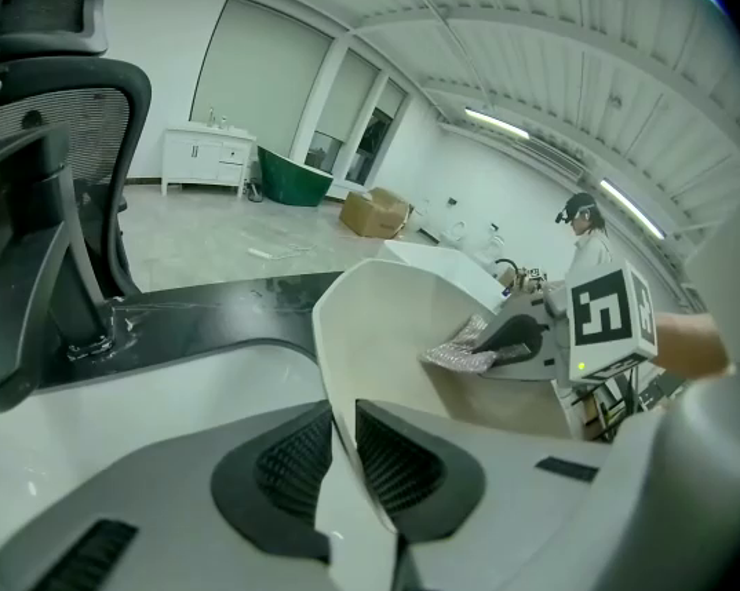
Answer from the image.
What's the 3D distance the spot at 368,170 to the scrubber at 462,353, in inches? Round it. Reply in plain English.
The 3D distance between the spot at 368,170 and the scrubber at 462,353 comes to 179 in.
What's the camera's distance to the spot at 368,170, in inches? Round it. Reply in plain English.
The estimated depth of the spot at 368,170 from the camera is 155 in.
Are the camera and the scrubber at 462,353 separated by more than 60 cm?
No
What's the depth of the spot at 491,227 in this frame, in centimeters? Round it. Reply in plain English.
In camera coordinates, the spot at 491,227 has a depth of 389 cm.
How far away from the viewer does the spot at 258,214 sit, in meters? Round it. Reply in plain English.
The spot at 258,214 has a depth from the camera of 2.02 m.
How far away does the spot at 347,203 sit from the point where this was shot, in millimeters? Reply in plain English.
The depth of the spot at 347,203 is 2827 mm.
